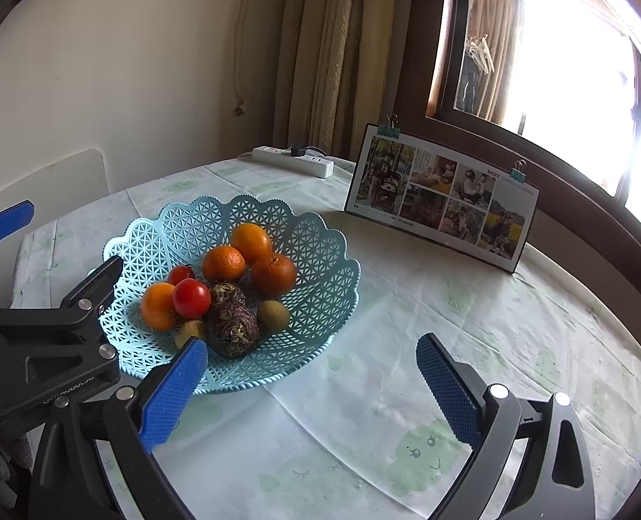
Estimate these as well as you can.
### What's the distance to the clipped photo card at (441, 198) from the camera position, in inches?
Roughly 13.7 inches

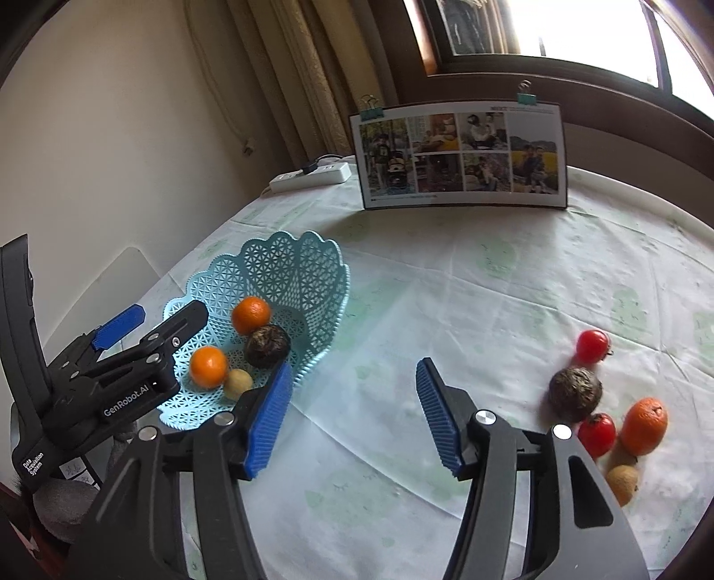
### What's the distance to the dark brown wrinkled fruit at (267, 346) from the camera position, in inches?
Roughly 8.5 inches

